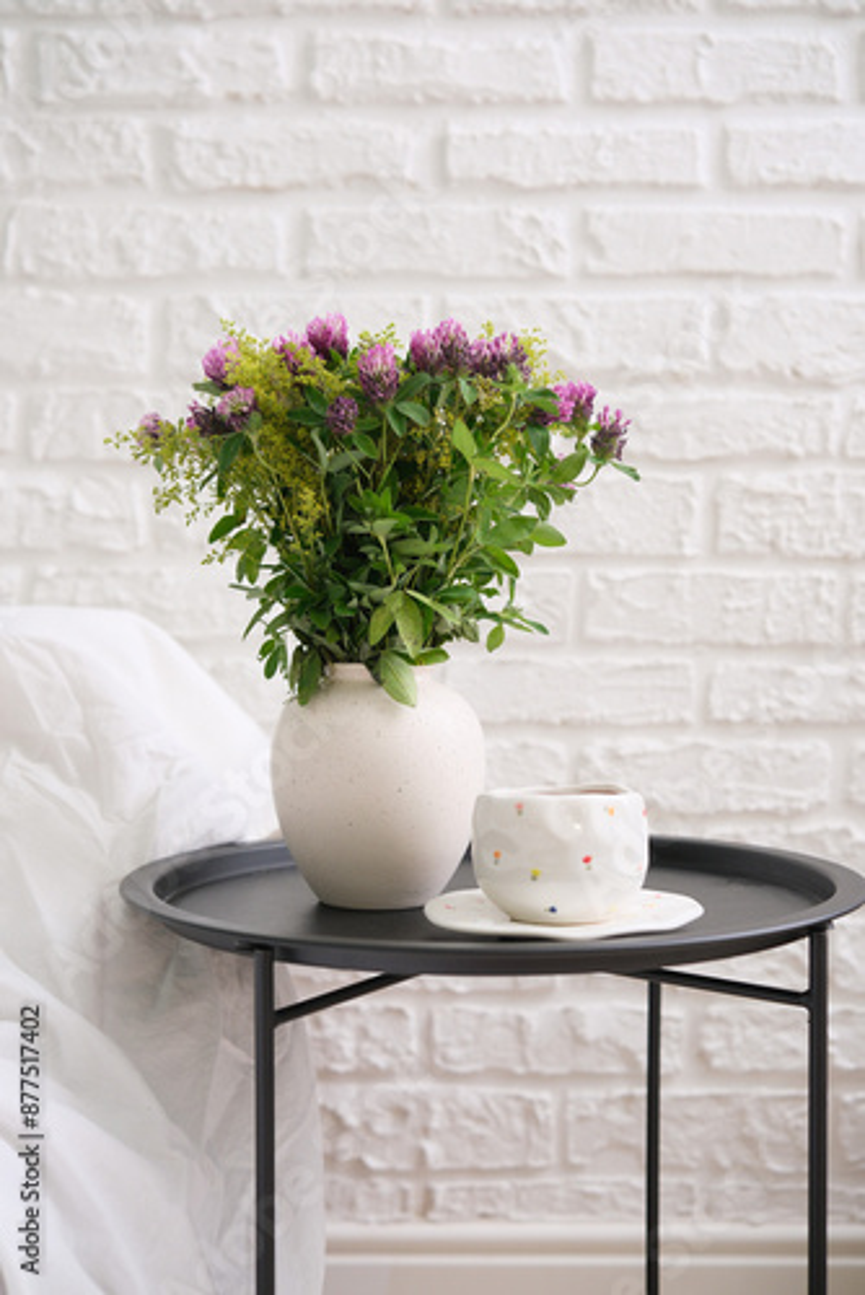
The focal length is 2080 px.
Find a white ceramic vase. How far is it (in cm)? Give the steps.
Location: (376, 788)
Opposite edges: (366, 669), (371, 907)
Span in pixels = √((371 − 366)² + (907 − 669)²) = 238 px
Real span ≈ 14.2 cm
Depth = focal length × real span ÷ span in pixels = 2080 × 14.2 ÷ 238 = 124.1 cm
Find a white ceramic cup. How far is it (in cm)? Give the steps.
Location: (560, 850)
Opposite edges: (472, 850), (646, 853)
Span in pixels = √((646 − 472)² + (853 − 850)²) = 174 px
Real span ≈ 9.7 cm
Depth = focal length × real span ÷ span in pixels = 2080 × 9.7 ÷ 174 = 116.0 cm
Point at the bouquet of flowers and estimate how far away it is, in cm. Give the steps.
Location: (376, 485)
Opposite edges: (159, 506), (625, 464)
Span in pixels = √((625 − 159)² + (506 − 464)²) = 468 px
Real span ≈ 27.6 cm
Depth = focal length × real span ÷ span in pixels = 2080 × 27.6 ÷ 468 = 122.7 cm
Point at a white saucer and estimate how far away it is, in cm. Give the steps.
Location: (501, 923)
Opposite edges: (428, 915), (700, 912)
Span in pixels = √((700 − 428)² + (915 − 912)²) = 272 px
Real span ≈ 15.7 cm
Depth = focal length × real span ÷ span in pixels = 2080 × 15.7 ÷ 272 = 120.1 cm
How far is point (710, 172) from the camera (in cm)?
164.2
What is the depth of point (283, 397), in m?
1.212
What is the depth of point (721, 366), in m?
1.641
